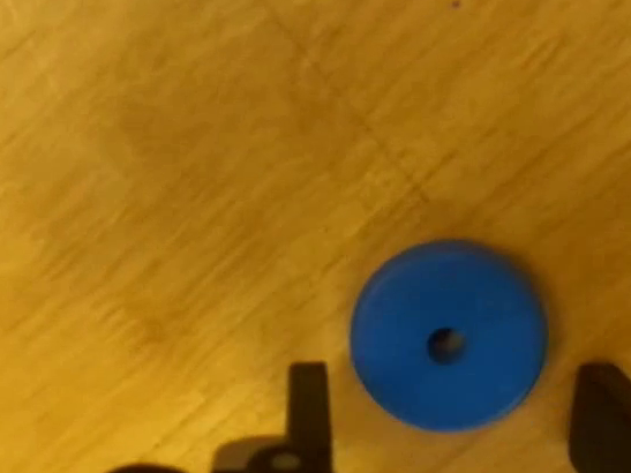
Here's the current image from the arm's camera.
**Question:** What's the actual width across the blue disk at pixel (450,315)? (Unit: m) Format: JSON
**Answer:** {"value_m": 0.04}

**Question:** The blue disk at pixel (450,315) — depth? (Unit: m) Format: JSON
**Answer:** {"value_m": 0.17}

